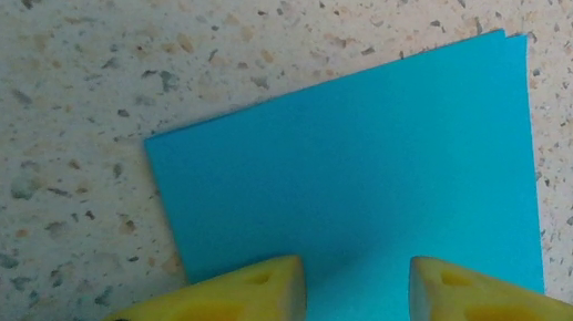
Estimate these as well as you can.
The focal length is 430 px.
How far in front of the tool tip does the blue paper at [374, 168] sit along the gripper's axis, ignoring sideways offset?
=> 1.8 centimeters
